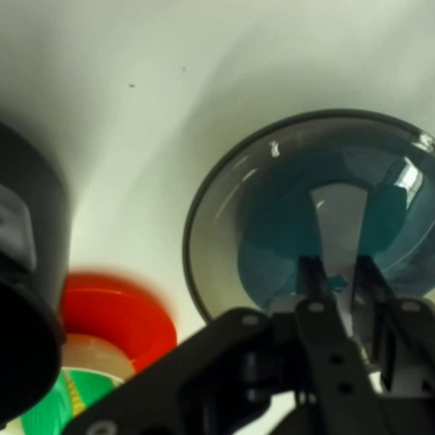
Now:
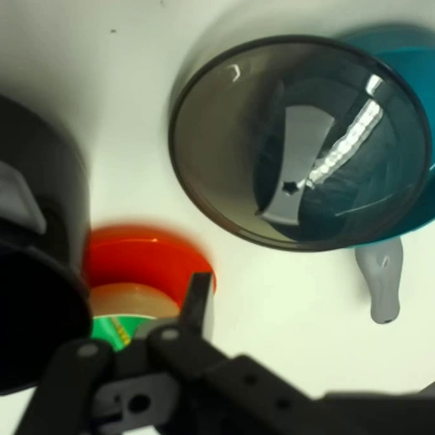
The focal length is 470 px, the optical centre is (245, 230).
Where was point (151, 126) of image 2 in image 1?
[144, 179]
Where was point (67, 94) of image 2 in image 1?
[69, 136]
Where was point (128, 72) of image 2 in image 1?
[134, 126]
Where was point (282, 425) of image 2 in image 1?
on the gripper
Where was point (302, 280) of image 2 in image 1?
hidden
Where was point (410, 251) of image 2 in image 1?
hidden
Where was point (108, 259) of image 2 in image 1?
[69, 306]
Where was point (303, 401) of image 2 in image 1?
on the gripper
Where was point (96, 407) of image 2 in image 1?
on the gripper
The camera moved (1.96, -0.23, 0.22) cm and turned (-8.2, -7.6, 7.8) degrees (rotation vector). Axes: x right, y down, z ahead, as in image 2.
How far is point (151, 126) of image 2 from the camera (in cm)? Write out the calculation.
Same point in image 1: (144, 179)
Lens distortion: small
With the camera's turn undone = (144, 179) rotated by (8.2, 7.6, -7.8) degrees = (196, 121)
Parallax in x = 196 - 151 = 45 px
Pixels from centre = 196 - 245 = -49 px
Depth = (focal length * move right - pixels from centre * move ahead) / parallax = (470 * 1.96 - (-49) * 0.22) / 45 = (921.2 - (-10.78)) / 45 = 931.98 / 45 = 20.7 cm
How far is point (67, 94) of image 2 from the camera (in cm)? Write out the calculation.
Same point in image 1: (69, 136)
Lens distortion: small
With the camera's turn undone = (69, 136) rotated by (8.2, 7.6, -7.8) degrees = (117, 90)
Parallax in x = 117 - 67 = 50 px
Pixels from centre = 117 - 245 = -128 px
Depth = (focal length * move right - pixels from centre * move ahead) / parallax = (470 * 1.96 - (-128) * 0.22) / 50 = (921.2 - (-28.16)) / 50 = 949.36 / 50 = 19.0 cm
